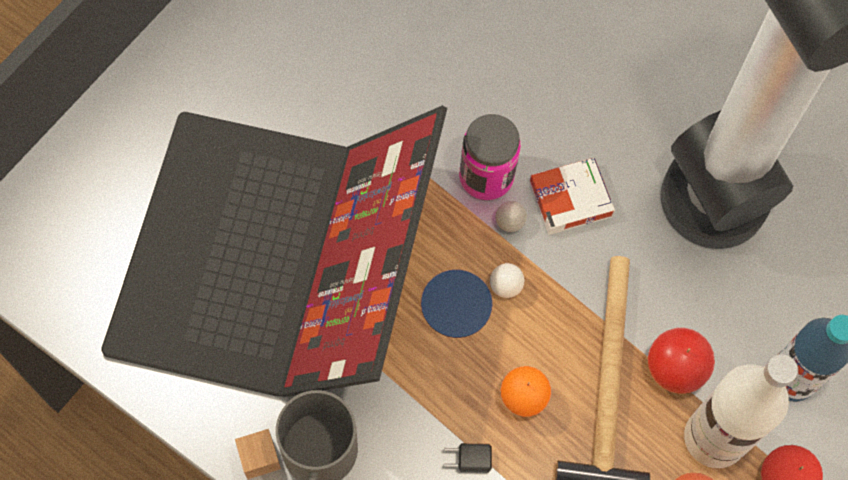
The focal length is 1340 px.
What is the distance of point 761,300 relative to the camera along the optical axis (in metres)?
1.704

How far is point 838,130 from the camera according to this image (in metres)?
1.795

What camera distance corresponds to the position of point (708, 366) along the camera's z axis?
5.264ft

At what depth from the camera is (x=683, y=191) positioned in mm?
1718

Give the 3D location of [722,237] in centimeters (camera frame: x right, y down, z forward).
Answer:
(37.7, -0.3, 169.7)

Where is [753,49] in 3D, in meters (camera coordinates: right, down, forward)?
(0.340, -0.197, 1.388)

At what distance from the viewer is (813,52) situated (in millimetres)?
1237

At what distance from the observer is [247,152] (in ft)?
5.737

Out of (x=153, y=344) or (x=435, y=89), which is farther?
(x=435, y=89)

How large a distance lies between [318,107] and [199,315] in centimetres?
32.7

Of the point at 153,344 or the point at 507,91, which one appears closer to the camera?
the point at 153,344

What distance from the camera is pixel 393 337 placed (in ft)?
5.488

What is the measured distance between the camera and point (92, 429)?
2.386 m

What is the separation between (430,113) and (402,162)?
0.067m

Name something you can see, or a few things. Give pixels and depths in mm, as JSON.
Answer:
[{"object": "box", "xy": [571, 196], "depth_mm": 1724}, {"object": "block", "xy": [257, 454], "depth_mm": 1574}]

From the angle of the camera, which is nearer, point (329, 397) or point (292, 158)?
point (329, 397)

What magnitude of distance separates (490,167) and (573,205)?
13.6 centimetres

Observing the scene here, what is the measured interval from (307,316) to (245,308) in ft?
0.266
